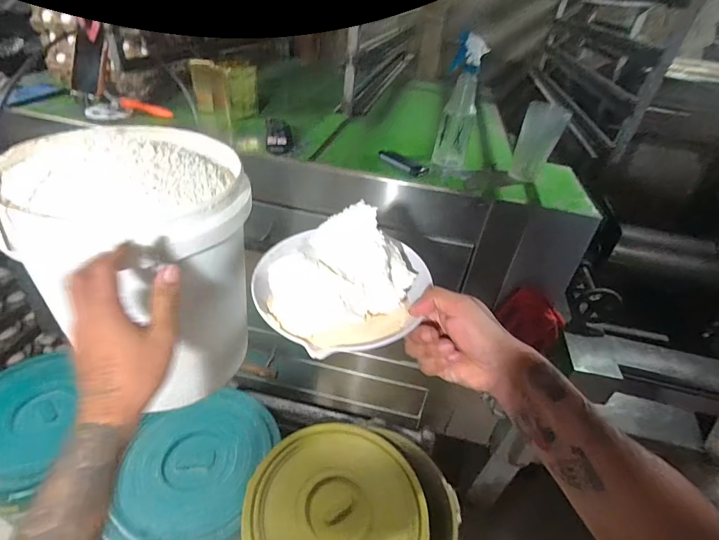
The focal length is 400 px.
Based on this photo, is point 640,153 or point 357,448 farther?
point 640,153

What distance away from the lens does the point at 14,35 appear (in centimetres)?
117.9

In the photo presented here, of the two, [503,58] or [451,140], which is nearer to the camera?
[451,140]

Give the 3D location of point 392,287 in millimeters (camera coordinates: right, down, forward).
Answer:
(34, 18, 412)

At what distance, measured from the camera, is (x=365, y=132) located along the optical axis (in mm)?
1133

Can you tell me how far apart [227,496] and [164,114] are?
966 millimetres

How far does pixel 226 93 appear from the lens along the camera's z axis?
0.911m

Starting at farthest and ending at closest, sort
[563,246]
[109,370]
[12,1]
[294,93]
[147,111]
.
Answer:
[294,93]
[12,1]
[147,111]
[563,246]
[109,370]

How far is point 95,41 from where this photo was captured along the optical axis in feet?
2.750

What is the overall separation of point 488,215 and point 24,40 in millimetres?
1456

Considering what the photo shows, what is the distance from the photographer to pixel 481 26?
5.668ft

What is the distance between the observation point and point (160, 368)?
34.7 centimetres

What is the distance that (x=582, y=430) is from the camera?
1.166 feet

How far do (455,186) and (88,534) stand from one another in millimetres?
765

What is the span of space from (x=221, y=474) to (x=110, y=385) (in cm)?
86.5

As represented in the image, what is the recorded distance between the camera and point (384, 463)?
1.016 metres

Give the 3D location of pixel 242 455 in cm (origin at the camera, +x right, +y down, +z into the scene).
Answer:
(-31.9, 50.2, 108.1)

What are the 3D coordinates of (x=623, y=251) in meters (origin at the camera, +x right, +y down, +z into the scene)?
(1.154, -0.081, 1.742)

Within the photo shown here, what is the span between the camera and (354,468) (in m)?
1.009

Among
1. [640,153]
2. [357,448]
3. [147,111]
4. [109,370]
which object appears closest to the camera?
[109,370]

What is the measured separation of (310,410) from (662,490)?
1.037m

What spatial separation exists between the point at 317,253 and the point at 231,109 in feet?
2.321

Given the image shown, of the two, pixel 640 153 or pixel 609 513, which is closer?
pixel 609 513
